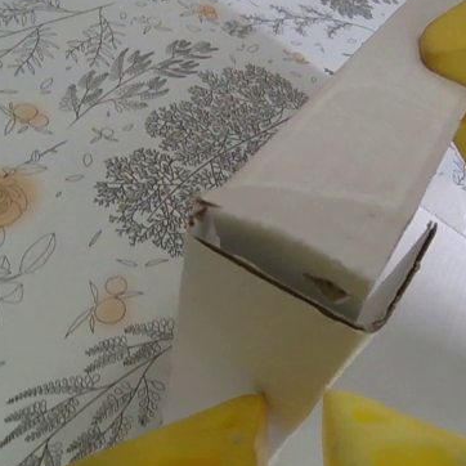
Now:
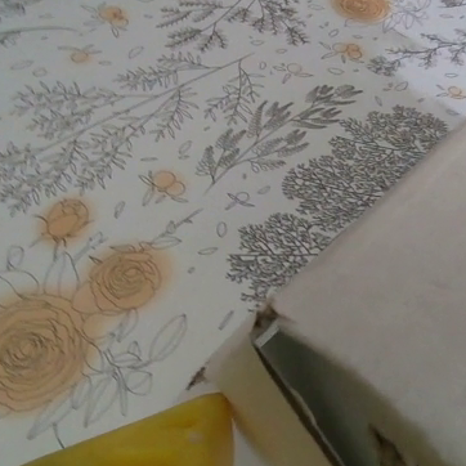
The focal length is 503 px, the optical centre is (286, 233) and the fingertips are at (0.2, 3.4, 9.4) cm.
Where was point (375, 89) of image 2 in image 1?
[229, 48]
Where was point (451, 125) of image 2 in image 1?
[295, 85]
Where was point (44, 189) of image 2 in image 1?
out of view
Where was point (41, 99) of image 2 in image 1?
out of view
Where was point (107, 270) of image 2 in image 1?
out of view
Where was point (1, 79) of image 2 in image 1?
out of view
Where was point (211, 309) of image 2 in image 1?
[80, 228]
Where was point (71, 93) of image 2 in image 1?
out of view
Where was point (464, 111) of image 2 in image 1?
[306, 74]
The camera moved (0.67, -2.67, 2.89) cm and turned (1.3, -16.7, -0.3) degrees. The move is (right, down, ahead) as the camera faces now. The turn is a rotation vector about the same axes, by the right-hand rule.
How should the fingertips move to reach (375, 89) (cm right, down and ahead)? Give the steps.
Match in image 1: (229, 48)
Lens distortion: small
Corrected for the turn = (229, 48) rotated by (-1.3, 16.7, 0.3) degrees = (378, 59)
Parallax in y = 59 − 89 = -30 px
Pixels from centre = 59 − 233 = -174 px
Depth = (focal length × move down − pixels from centre × move ahead) ÷ parallax = (503 × (-2.67) − (-174) × 2.89) ÷ (-30) = (-1343.01 − (-502.86)) ÷ (-30) = -840.15 ÷ (-30) = 28.0 cm
Right of the camera = (x − centre x) × depth ÷ focal length = (375 − 286) × 28.0 ÷ 503 = 5.0 cm
Down from the camera = (y − centre y) × depth ÷ focal length = (89 − 233) × 28.0 ÷ 503 = -8.0 cm
From the fingertips = (right, down, depth) − fingertips = (5.0, -8.0, 28.0) − (0.2, 3.4, 9.4) = (4.8, -11.4, 18.6) cm
Between the fingers? no
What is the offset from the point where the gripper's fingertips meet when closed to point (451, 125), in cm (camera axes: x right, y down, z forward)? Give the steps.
Match in image 1: (295, 85)
Lens distortion: small
Corrected for the turn = (295, 85) rotated by (-1.3, 16.7, 0.3) degrees = (447, 91)
Parallax in y = 91 − 125 = -34 px
Pixels from centre = 91 − 233 = -142 px
Depth = (focal length × move down − pixels from centre × move ahead) ÷ parallax = (503 × (-2.67) − (-142) × 2.89) ÷ (-34) = (-1343.01 − (-410.38)) ÷ (-34) = -932.63 ÷ (-34) = 27.4 cm
Right of the camera = (x − centre x) × depth ÷ focal length = (451 − 286) × 27.4 ÷ 503 = 9.0 cm
Down from the camera = (y − centre y) × depth ÷ focal length = (125 − 233) × 27.4 ÷ 503 = -5.9 cm
From the fingertips = (right, down, depth) − fingertips = (9.0, -5.9, 27.4) − (0.2, 3.4, 9.4) = (8.8, -9.3, 18.0) cm
Between the fingers? no
